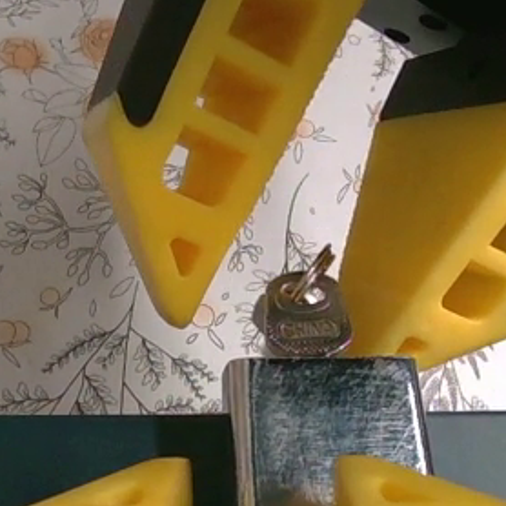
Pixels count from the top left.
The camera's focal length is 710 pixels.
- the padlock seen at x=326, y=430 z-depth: 9.8 cm
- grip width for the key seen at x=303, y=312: 1.4 cm
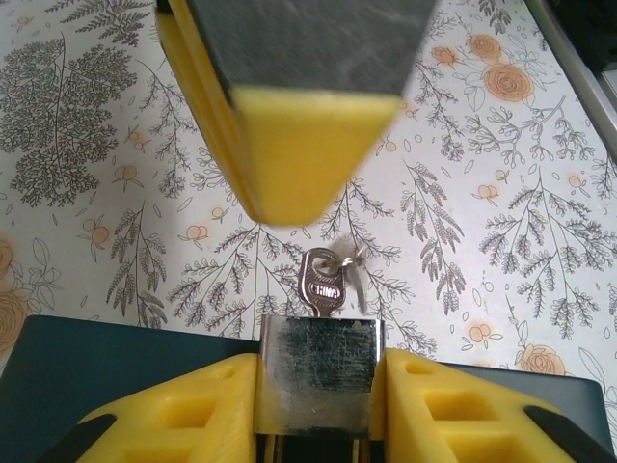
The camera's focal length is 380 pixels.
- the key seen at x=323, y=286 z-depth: 9.8 cm
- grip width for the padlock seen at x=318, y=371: 2.5 cm
